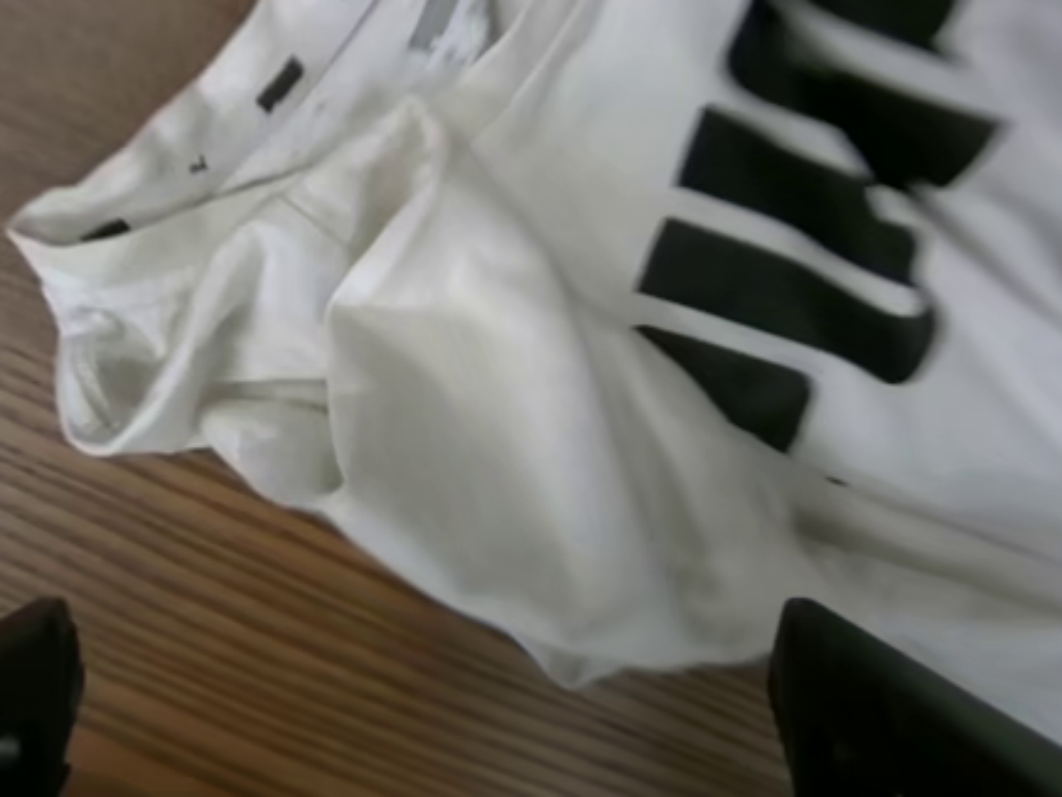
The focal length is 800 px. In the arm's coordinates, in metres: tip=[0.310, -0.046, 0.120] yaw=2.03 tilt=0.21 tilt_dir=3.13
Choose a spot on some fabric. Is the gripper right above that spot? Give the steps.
Fabric: pixel (645, 247)
Going straight down, the gripper lands at: (388, 392)
Error right in the image ~ 0.071 m
Error up in the image ~ 0.029 m
Image right, in the arm's axes = (cos(yaw), sin(yaw)) = (cos(2.03), sin(2.03)) = (-0.443, 0.896)
Image up, in the arm's axes = (-sin(yaw), cos(yaw)) = (-0.896, -0.443)
Move = error right * image right + error up * image up = 0.071 * (-0.443, 0.896) + 0.029 * (-0.896, -0.443) = (-0.057, 0.051) m
New position = tip + move = (0.310, -0.046) + (-0.057, 0.051) = (0.253, 0.005) m
Length of the move = sqrt((-0.057)**2 + 0.051**2) = 0.076 m
Lined up (within 0.02 m)? 0.076 >= 0.02, so no
